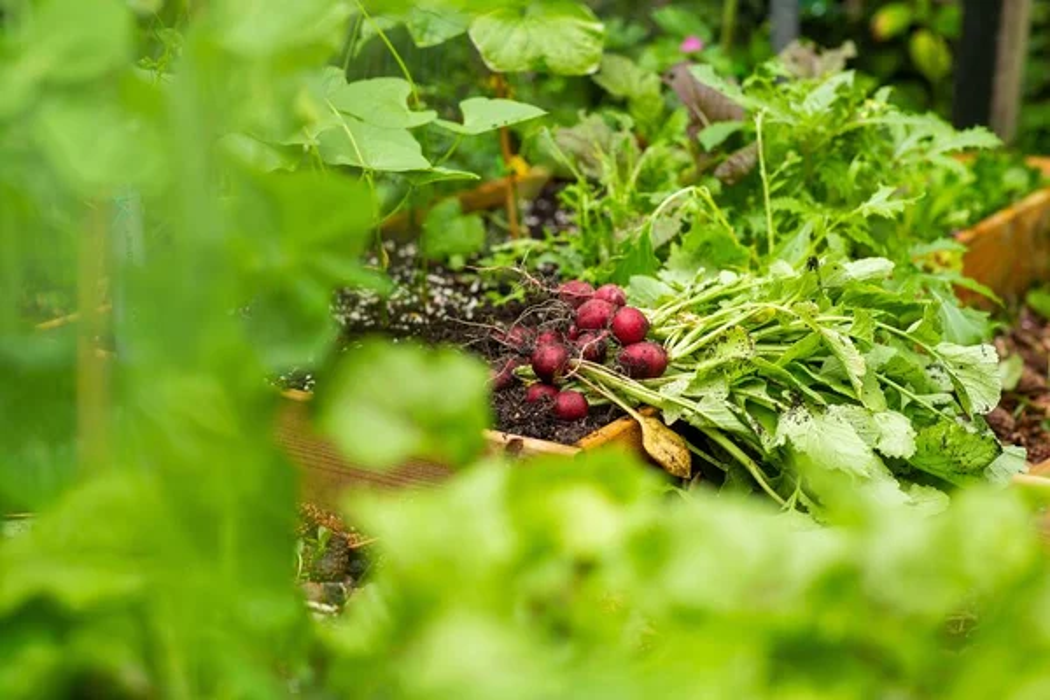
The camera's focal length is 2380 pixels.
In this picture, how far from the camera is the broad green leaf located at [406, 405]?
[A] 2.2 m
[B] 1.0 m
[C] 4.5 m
[B]
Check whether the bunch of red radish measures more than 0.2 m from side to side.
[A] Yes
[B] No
[B]
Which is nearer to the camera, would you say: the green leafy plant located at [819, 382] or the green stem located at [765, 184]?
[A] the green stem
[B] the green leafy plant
[B]
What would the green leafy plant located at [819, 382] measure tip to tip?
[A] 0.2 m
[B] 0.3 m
[B]
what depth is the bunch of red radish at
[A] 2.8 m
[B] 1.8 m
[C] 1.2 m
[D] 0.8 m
[B]
